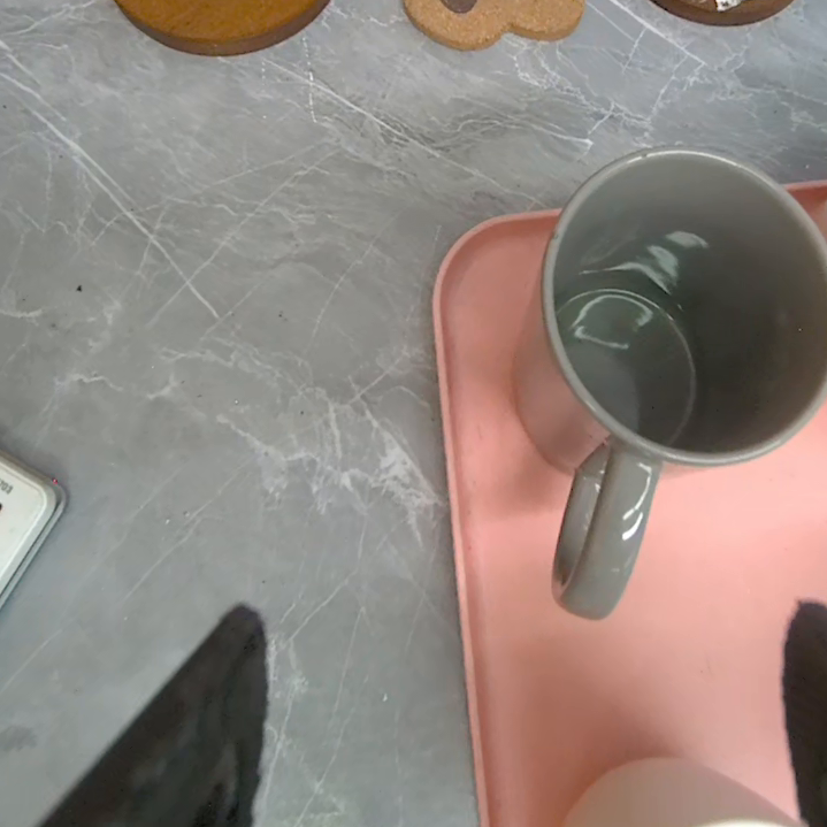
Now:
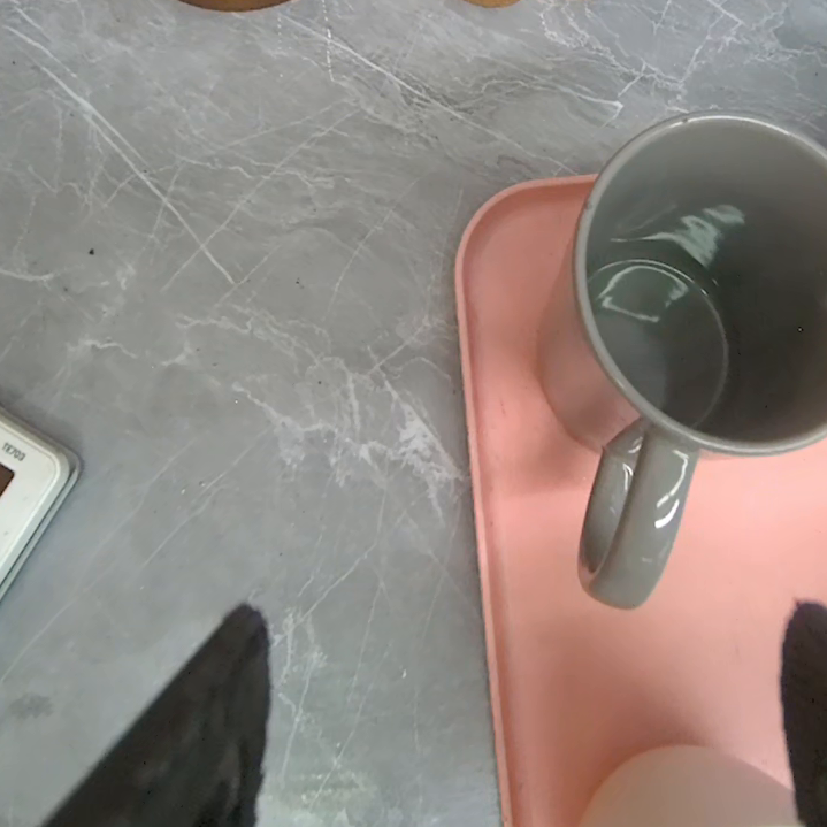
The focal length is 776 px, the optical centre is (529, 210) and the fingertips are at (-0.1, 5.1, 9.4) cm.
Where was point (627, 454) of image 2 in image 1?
[596, 472]
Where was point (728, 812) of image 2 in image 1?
[696, 816]
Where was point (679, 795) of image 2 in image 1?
[652, 805]
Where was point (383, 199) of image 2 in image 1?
[364, 234]
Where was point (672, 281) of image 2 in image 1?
[639, 308]
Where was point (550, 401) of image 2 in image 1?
[525, 426]
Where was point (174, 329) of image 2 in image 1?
[159, 363]
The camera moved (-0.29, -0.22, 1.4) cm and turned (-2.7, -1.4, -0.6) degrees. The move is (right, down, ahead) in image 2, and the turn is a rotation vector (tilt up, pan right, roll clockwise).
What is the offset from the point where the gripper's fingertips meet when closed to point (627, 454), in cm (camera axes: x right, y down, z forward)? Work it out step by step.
Same point in image 1: (596, 472)
Lens distortion: small
Without the rotation = (596, 472) rotated by (2.7, 1.4, 0.6) degrees = (612, 433)
Shift in y = 433 - 454 = -21 px
Pixels from centre = 433 - 210 = 223 px
Depth = (focal length * move down - pixels from centre * move ahead) / shift = (776 * (-0.22) - 223 * 1.4) / (-21) = (-170.72 - 312.2) / (-21) = -482.92 / (-21) = 23.0 cm
Right of the camera ≈ 2.9 cm
Down from the camera ≈ 6.8 cm
Offset = (right, down, depth) - fingertips = (2.9, 6.8, 23.0) - (-0.1, 5.1, 9.4) = (3.0, 1.7, 13.6) cm
Between the fingers? no
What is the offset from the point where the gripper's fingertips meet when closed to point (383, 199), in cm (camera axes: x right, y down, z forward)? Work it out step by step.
Same point in image 1: (364, 234)
Lens distortion: small
Without the rotation = (364, 234) rotated by (2.7, 1.4, 0.6) degrees = (384, 196)
Shift in y = 196 - 199 = -3 px, too small to triangulate
Depth by eye ≈ 30.9 cm
Right of the camera = (x - centre x) * depth / focal length = (383 - 529) * 30.9 / 776 = -5.8 cm
Down from the camera = (y - centre y) * depth / focal length = (199 - 210) * 30.9 / 776 = -0.4 cm
Offset = (right, down, depth) - fingertips = (-5.8, -0.4, 30.9) - (-0.1, 5.1, 9.4) = (-5.7, -5.5, 21.5) cm
Between the fingers? no
